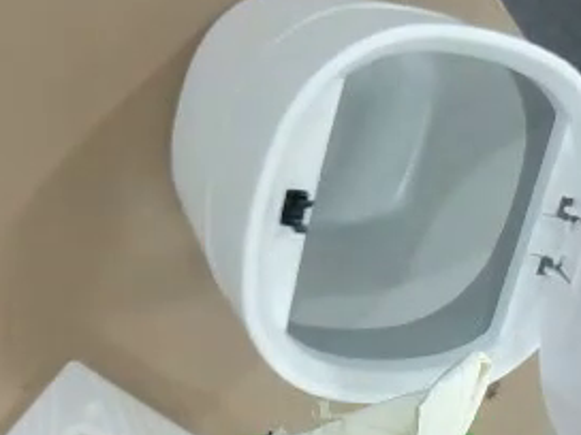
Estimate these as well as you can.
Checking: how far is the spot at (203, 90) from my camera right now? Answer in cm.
Approx. 29.4 cm
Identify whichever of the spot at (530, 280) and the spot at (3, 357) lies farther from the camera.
The spot at (3, 357)
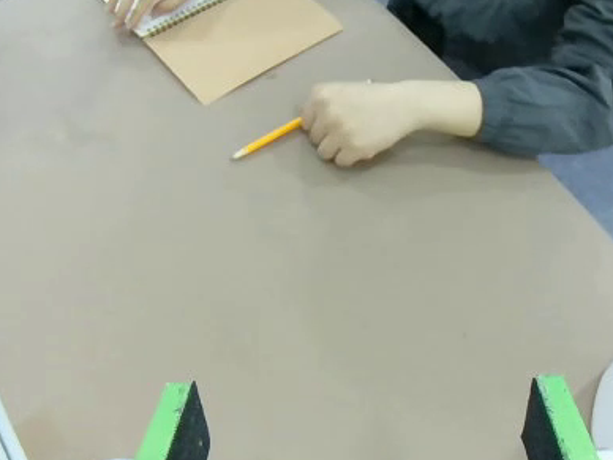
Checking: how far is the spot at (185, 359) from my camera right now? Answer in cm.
Approx. 48.2 cm
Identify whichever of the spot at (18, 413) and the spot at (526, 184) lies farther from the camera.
The spot at (526, 184)
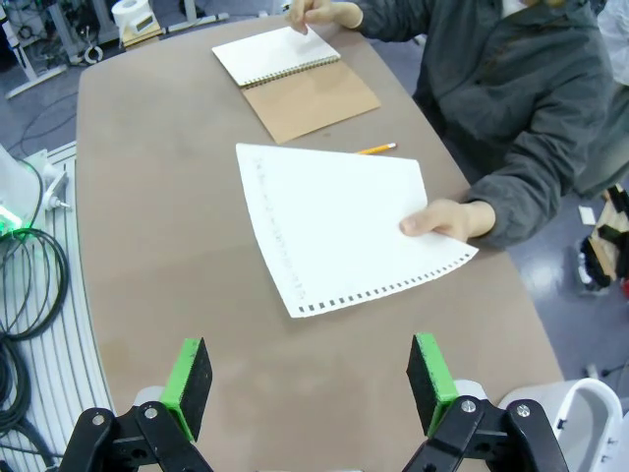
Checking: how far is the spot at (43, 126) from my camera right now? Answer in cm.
Approx. 160.8 cm
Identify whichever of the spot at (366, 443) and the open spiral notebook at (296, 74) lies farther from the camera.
The open spiral notebook at (296, 74)
